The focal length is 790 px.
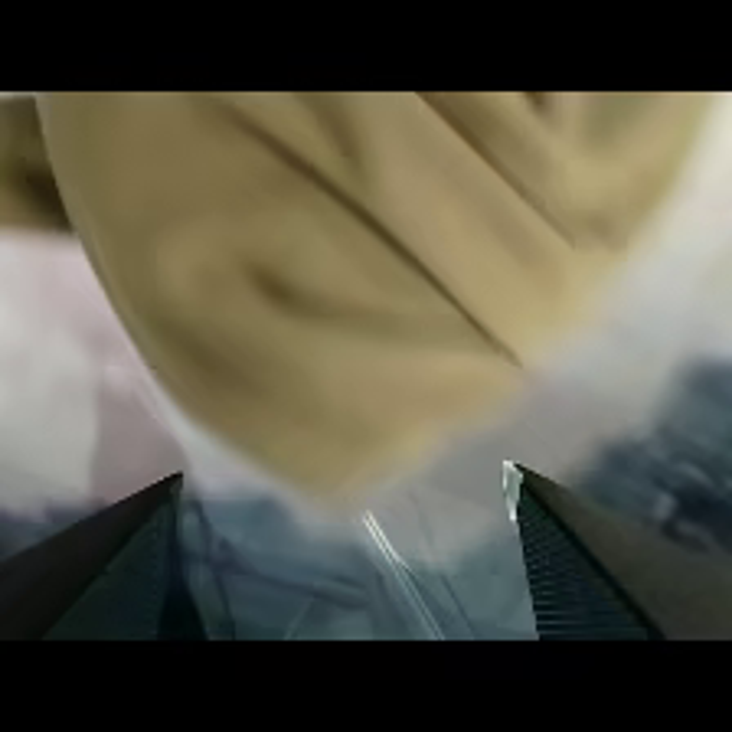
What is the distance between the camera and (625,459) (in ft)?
1.155

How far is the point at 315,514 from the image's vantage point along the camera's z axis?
0.317 m

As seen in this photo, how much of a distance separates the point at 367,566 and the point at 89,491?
0.121 meters

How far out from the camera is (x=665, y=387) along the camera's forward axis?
34.1cm

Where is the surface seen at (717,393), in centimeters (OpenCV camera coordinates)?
(16.9, 0.7, 35.1)

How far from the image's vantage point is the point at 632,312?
0.318 m

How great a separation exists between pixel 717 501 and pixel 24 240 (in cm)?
32.9

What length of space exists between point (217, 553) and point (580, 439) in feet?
0.527

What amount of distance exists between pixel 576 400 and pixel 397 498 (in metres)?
0.086

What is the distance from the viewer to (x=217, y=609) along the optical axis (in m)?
0.323

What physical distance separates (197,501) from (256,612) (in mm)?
62

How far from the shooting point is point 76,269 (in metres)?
0.253

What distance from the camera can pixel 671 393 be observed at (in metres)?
0.344

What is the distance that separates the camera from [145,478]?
29.0 cm

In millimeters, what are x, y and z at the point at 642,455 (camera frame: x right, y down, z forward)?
(136, 35, 354)

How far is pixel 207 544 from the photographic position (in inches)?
12.16

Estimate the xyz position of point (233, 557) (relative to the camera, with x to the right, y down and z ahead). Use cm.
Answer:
(-4.3, 7.2, 31.5)

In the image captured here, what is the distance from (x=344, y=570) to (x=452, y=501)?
0.178 feet
